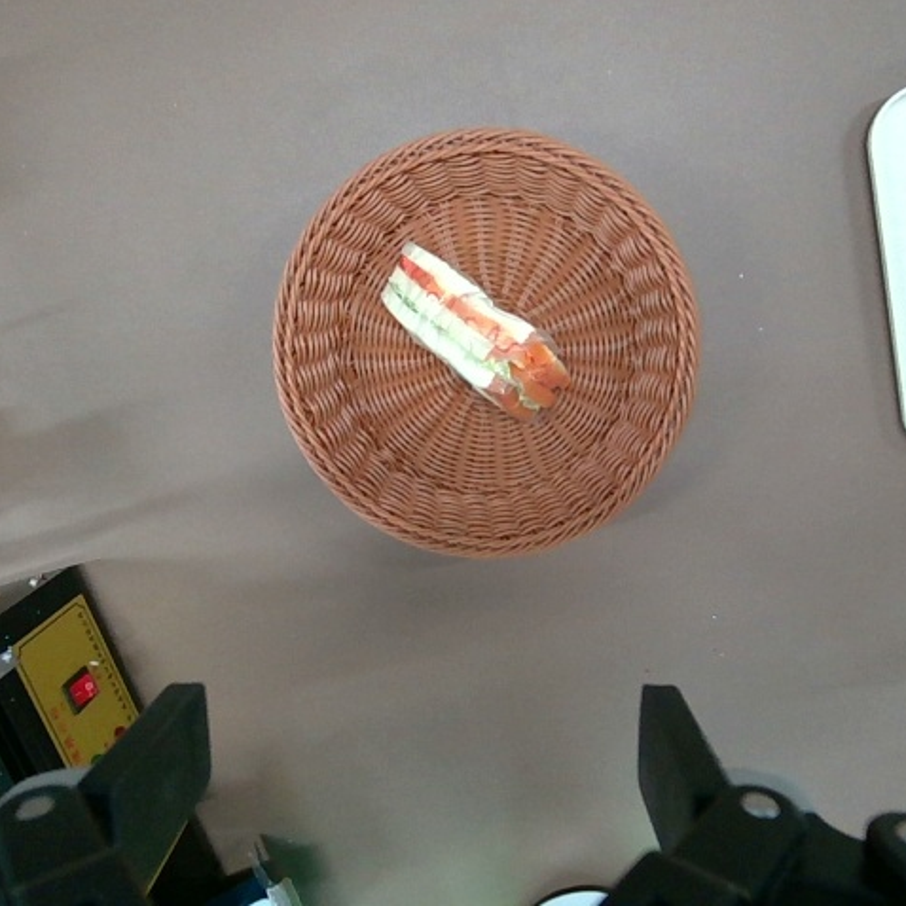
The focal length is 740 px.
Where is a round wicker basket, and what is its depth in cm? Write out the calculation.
Pixel: (524, 213)
Opposite edges: (335, 193), (635, 493)
Span in the image = √((635 − 335)² + (493 − 193)²) = 424 px
Physical span ≈ 28.9 cm
Distance = focal length × physical span ÷ span in the image = 740 × 28.9 ÷ 424 = 50.4 cm
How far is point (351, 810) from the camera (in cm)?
65.9
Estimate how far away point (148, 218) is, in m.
0.539
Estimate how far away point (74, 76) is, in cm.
51.7
